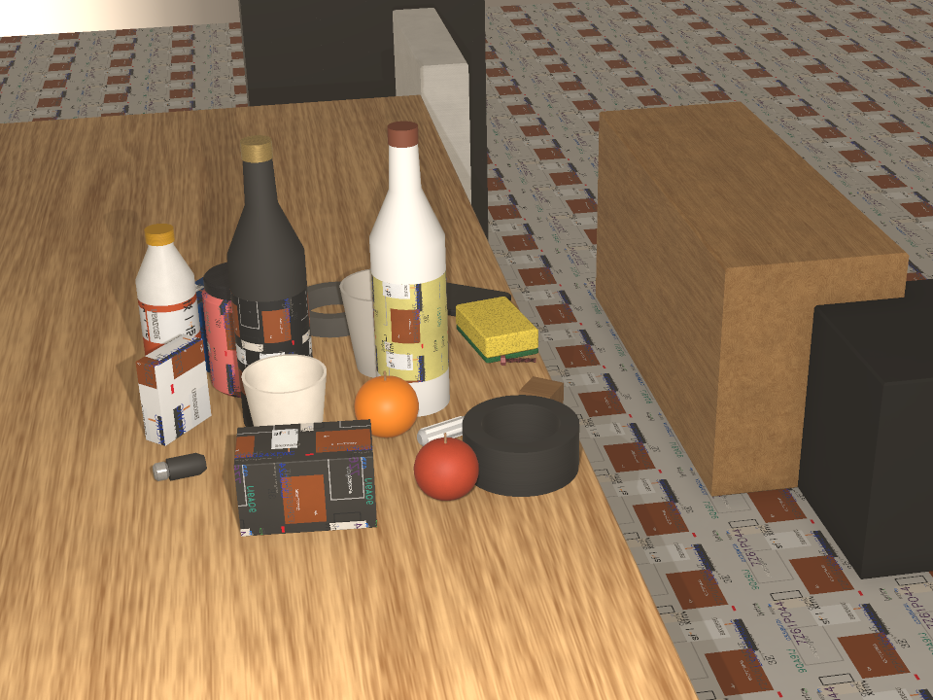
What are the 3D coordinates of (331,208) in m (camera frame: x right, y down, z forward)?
(-0.187, -0.197, 2.076)

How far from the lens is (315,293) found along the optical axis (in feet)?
5.827

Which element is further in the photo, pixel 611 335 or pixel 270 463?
pixel 611 335

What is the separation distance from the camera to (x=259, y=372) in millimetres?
1460

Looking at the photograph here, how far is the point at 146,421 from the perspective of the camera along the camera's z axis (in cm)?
149.9

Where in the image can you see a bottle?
[265, 270]

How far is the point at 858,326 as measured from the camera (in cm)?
249.8

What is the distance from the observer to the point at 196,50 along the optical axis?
551.9 centimetres

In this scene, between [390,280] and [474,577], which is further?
[390,280]

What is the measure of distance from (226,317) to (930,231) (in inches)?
106.55

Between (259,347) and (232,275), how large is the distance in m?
0.076

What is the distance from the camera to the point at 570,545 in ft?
4.356

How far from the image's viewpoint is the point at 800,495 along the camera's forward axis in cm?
272.1

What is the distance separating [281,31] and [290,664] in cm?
239.8

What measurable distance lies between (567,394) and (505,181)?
1268mm

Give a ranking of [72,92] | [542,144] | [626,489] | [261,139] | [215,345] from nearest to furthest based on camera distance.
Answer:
[261,139], [215,345], [626,489], [542,144], [72,92]

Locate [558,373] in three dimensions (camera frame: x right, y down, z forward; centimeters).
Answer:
(19.5, 5.1, 316.6)

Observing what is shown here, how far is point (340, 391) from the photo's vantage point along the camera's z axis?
5.237 feet
